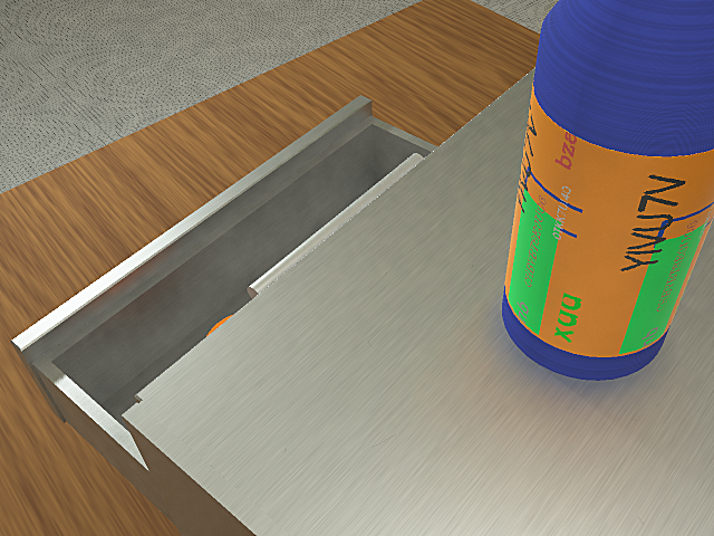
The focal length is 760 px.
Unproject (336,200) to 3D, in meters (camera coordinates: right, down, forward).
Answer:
(-0.017, -0.055, 0.619)

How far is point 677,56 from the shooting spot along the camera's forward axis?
0.653 feet

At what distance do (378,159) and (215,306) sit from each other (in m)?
0.183

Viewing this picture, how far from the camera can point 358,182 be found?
0.632m

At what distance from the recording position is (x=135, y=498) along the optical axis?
22.53 inches

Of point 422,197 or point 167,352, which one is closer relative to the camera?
point 422,197

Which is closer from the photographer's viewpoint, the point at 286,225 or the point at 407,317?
the point at 407,317

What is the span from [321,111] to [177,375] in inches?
25.29

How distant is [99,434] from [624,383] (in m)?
0.299

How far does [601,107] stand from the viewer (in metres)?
0.212

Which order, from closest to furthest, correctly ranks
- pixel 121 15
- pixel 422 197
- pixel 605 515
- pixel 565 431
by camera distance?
pixel 605 515
pixel 565 431
pixel 422 197
pixel 121 15

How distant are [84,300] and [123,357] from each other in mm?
55

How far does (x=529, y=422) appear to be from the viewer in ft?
0.929

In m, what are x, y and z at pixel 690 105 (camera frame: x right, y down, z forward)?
(0.089, -0.043, 0.203)

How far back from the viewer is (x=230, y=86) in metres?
2.368

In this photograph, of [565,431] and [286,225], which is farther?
[286,225]

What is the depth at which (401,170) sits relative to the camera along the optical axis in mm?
455

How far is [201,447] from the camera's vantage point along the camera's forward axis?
0.927 feet

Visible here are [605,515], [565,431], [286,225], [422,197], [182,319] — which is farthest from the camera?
[286,225]

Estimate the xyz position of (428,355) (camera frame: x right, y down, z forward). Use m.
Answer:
(0.029, 0.035, 0.307)

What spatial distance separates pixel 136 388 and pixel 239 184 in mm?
157

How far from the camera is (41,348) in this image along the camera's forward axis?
458mm

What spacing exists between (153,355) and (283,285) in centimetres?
22.8
